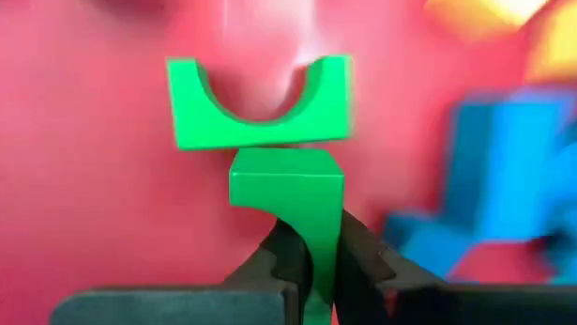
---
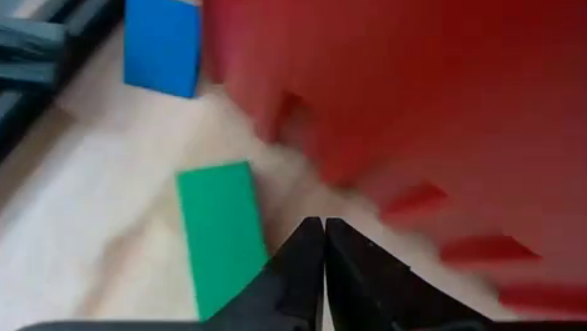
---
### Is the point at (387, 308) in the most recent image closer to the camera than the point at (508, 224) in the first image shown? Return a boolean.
true

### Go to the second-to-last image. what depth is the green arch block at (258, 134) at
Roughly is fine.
11 centimetres

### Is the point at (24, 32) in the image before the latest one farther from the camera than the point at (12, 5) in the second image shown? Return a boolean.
false

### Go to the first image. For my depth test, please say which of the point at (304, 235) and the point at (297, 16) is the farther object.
the point at (297, 16)

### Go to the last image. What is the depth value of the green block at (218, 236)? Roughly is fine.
15 centimetres

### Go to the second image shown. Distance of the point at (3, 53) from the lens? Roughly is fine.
14 centimetres

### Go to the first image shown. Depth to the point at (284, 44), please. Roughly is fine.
13 centimetres

